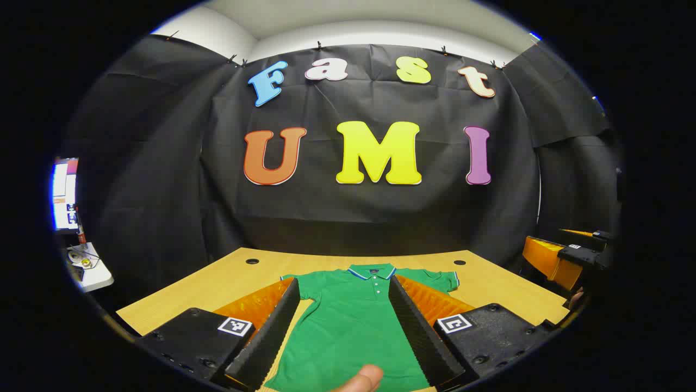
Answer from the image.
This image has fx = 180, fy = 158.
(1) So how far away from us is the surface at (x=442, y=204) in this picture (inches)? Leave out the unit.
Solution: 25.2
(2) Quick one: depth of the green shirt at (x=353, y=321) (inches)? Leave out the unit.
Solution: 12.0
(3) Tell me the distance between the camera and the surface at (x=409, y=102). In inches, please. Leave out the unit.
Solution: 25.3
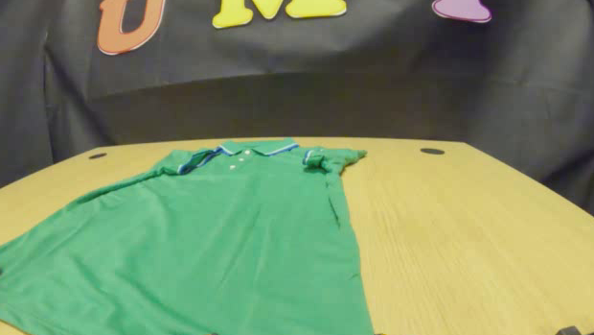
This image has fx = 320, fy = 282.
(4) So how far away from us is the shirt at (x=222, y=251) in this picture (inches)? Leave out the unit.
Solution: 10.0
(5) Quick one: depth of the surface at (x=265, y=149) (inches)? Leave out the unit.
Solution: 23.9
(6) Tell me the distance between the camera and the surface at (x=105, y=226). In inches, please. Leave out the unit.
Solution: 11.8
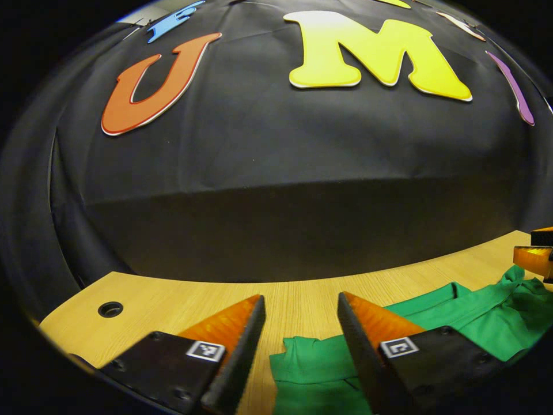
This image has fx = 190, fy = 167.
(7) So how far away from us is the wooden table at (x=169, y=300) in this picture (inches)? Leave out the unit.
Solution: 8.5
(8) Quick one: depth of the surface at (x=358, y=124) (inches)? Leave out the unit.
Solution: 8.1
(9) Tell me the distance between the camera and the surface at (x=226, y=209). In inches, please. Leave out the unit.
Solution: 9.5
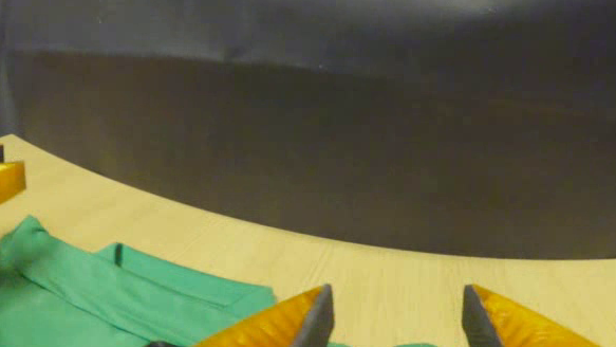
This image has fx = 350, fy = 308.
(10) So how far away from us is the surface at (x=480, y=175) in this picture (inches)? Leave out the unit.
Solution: 9.0
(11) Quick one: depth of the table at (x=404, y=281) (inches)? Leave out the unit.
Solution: 10.2
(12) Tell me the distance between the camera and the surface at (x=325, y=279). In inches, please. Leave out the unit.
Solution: 10.5
